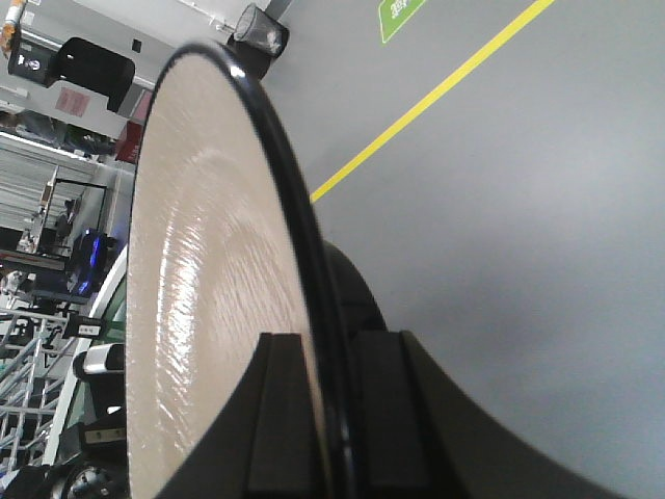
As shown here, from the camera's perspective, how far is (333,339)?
0.092m

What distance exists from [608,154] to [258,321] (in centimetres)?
128.0

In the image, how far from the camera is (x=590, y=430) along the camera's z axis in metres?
1.115

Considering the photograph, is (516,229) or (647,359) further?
(516,229)

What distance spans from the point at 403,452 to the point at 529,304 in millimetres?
1354

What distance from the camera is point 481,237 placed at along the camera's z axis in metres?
1.508

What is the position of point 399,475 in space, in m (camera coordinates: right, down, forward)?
(0.010, 0.035, 0.075)

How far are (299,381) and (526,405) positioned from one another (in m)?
1.326

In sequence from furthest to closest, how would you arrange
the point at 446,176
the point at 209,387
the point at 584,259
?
the point at 446,176 > the point at 584,259 > the point at 209,387

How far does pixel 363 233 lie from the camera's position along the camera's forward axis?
81.17 inches

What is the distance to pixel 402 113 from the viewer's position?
2036 millimetres

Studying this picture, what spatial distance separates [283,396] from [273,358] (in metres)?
0.013

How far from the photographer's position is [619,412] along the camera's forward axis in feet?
3.554

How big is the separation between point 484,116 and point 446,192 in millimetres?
263

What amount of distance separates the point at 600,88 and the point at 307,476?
1.449m

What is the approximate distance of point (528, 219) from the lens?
1383 mm

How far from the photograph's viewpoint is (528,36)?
60.40 inches

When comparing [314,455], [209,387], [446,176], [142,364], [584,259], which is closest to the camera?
[314,455]

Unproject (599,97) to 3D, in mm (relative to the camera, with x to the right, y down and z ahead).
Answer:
(665, -344, 1288)

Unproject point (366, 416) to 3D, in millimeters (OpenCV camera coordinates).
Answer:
(6, 30, 86)

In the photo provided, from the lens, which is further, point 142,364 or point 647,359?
point 647,359

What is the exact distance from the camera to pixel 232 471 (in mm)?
72

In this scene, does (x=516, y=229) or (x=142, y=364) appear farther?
(x=516, y=229)
